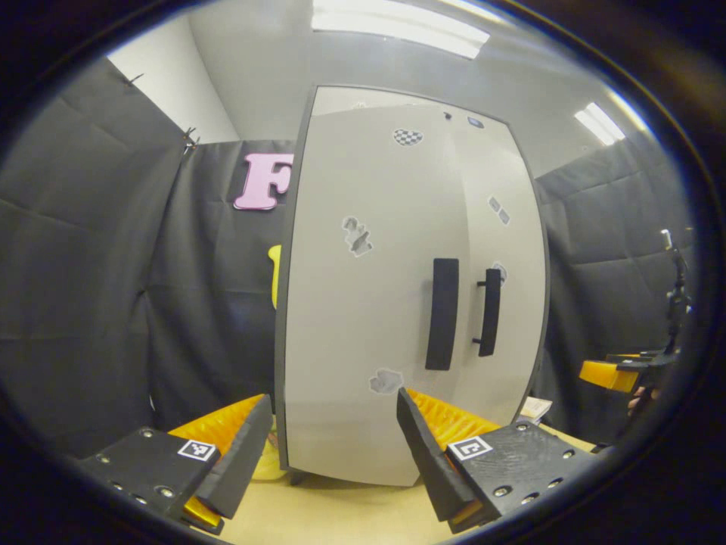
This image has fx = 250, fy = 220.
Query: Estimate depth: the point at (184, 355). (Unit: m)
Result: roughly 0.732 metres
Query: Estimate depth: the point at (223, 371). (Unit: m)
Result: roughly 0.793 metres
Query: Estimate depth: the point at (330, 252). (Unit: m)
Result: roughly 0.364 metres
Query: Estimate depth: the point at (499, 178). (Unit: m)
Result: roughly 0.446 metres
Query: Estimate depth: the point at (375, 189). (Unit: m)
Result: roughly 0.356 metres
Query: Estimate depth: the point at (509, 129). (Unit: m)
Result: roughly 0.484 metres
